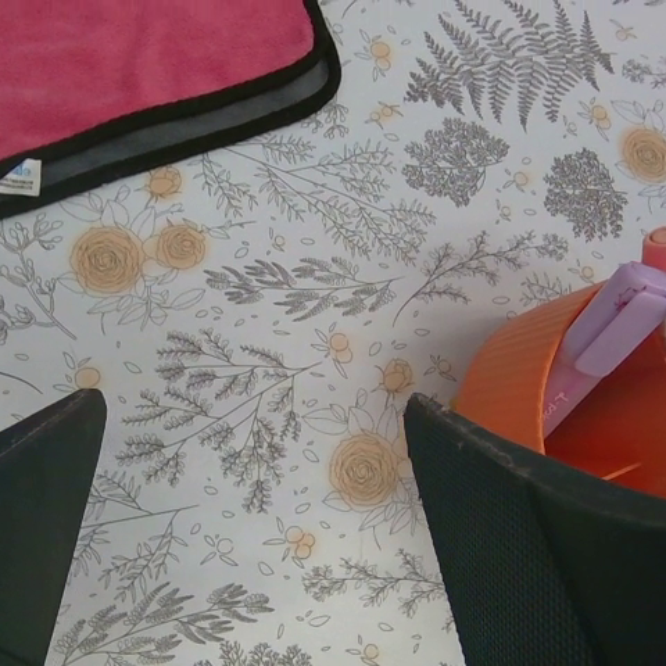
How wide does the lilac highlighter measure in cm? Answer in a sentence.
Side to side, the width of the lilac highlighter is about 2.4 cm.
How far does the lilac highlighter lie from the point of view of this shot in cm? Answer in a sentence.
The lilac highlighter has a depth from the camera of 19.3 cm.
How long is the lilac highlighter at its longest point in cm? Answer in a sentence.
Taking its longest dimension, the lilac highlighter measures about 6.1 cm.
